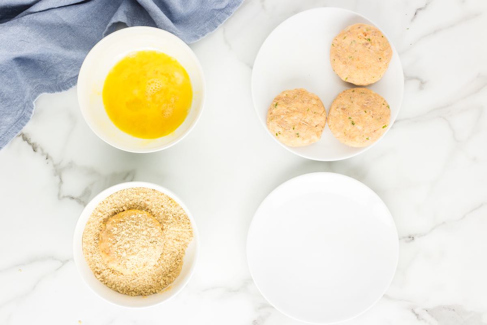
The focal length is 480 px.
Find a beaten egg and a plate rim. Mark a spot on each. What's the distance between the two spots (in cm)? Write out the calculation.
Beaten egg: pixel (147, 94), depth ~ 60.7 cm
Plate rim: pixel (363, 148), depth ~ 61.0 cm
Gap in the image plane ~ 28.0 cm
Depth gap = 61.0 - 60.7 = 0.3 cm
Distance = sqrt(gap in the image plane**2 + depth gap**2) = sqrt(28.0**2 + 0.3**2) = 28.0 cm
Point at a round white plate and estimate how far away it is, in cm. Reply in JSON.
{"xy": [314, 72], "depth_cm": 63.1}
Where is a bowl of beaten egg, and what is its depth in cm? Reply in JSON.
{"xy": [141, 89], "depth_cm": 60.7}
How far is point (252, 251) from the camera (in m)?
0.644
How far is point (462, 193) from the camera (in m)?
0.672
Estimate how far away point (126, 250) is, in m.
0.594
